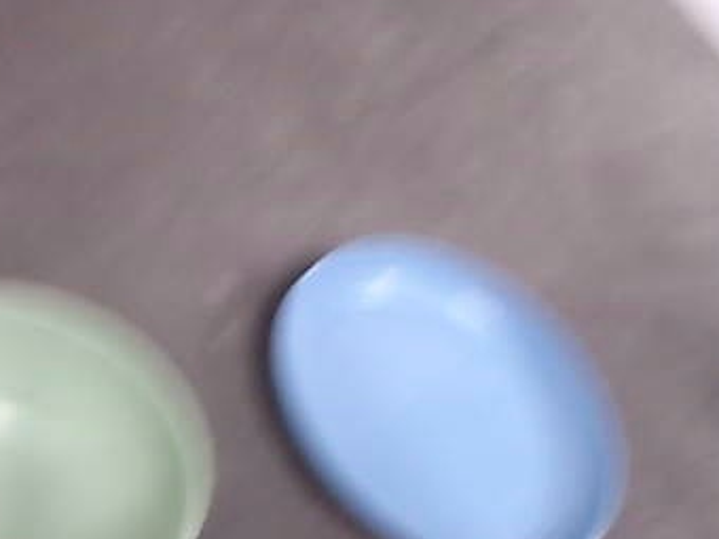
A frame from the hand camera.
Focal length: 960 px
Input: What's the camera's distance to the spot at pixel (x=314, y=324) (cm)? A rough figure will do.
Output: Looks like 49 cm.
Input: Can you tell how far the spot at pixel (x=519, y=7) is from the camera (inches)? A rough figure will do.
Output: It's 35 in away.
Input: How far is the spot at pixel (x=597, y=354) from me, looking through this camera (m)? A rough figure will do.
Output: The spot at pixel (x=597, y=354) sits about 0.61 m away.
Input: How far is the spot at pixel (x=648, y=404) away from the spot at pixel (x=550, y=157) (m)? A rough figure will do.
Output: Around 0.22 m.
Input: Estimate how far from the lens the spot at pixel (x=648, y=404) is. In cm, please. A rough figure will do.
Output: It's about 60 cm away.
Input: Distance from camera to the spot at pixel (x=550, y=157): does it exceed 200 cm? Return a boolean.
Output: false
